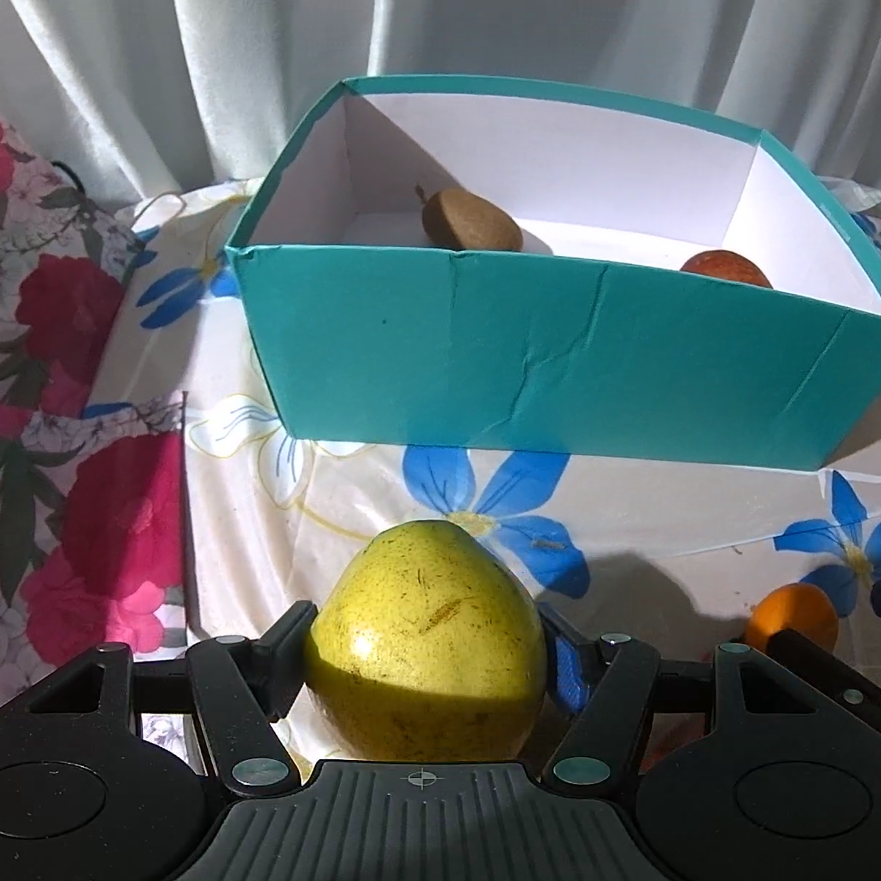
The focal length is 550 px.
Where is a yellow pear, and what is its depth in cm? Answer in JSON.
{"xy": [424, 646], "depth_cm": 10.4}
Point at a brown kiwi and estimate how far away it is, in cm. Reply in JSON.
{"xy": [456, 219], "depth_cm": 30.1}
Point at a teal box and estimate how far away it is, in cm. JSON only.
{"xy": [578, 343], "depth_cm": 18.9}
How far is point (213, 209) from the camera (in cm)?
37.9
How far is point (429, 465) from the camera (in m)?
0.250
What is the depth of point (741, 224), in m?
0.311
